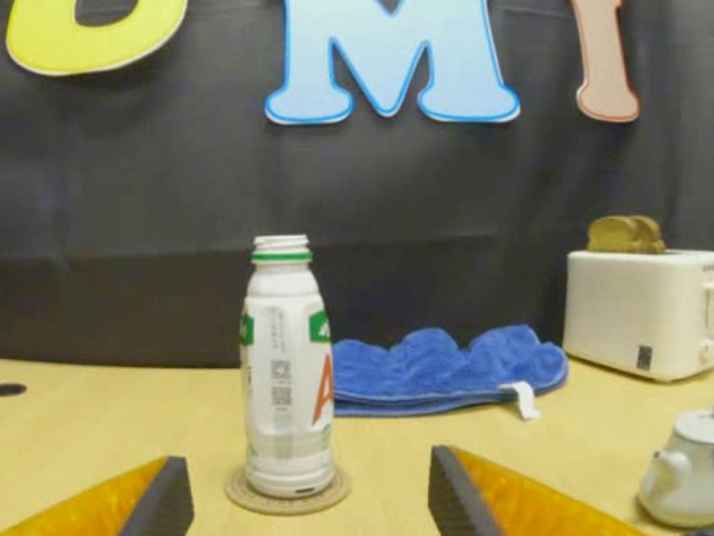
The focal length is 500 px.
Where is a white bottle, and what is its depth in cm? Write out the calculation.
Location: (286, 331)
Endpoints: (242, 368), (331, 364)
Apparent size = sqrt((331 - 242)^2 + (368 - 364)^2) = 89 px
Real size ≈ 5.7 cm
Depth = focal length * real size / apparent size = 500 * 5.7 / 89 = 32.0 cm
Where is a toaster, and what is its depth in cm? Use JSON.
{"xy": [645, 299], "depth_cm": 48.8}
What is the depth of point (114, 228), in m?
0.664
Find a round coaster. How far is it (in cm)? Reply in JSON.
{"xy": [244, 492], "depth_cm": 32.2}
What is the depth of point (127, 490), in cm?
11.8
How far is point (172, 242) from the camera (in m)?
0.665
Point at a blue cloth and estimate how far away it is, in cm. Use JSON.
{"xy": [419, 378], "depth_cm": 49.0}
